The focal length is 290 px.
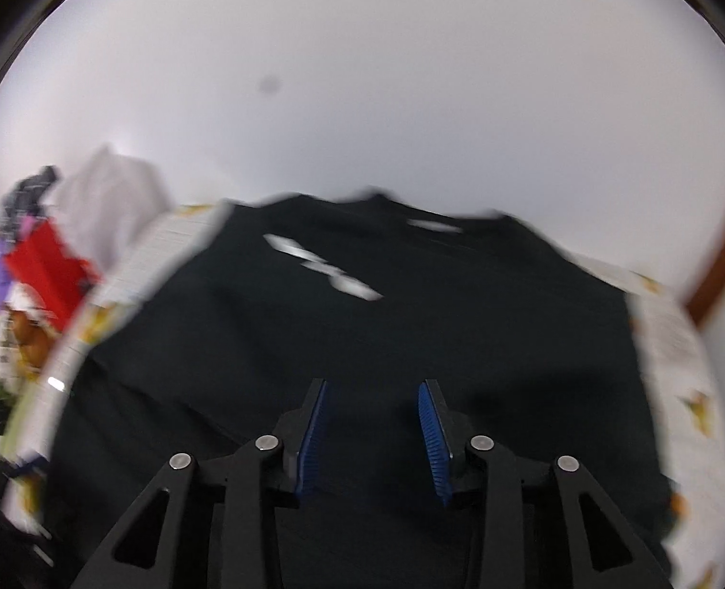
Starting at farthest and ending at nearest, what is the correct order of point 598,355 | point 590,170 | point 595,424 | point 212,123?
1. point 212,123
2. point 590,170
3. point 598,355
4. point 595,424

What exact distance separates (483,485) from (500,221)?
1.096 feet

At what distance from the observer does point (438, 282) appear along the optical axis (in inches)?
10.98

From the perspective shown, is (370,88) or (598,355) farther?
(370,88)

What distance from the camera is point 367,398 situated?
196 mm

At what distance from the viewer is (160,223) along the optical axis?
0.393 meters

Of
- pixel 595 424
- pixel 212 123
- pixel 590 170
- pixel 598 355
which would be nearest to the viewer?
pixel 595 424

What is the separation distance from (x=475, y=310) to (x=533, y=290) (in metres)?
0.081

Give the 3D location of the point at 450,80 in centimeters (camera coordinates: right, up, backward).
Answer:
(9.1, 23.2, -24.7)

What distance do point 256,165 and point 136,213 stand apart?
0.250 meters

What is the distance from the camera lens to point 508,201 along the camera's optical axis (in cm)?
33.2

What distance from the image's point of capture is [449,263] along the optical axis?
0.299m

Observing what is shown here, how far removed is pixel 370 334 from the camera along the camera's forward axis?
0.761 feet

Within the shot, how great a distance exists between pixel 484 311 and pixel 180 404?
0.269 meters

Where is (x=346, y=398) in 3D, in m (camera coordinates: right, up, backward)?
(-0.011, -0.071, -0.197)

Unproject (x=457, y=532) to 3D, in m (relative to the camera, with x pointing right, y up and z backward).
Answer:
(0.056, -0.142, -0.128)

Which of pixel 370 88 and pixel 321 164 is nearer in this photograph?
pixel 370 88

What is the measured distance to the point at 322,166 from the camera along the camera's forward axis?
1.171 feet

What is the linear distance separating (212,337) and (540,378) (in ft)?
0.889

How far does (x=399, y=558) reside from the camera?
0.393 feet

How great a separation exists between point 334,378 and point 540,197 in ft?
1.071

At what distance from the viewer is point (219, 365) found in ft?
0.675

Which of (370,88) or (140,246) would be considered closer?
(370,88)
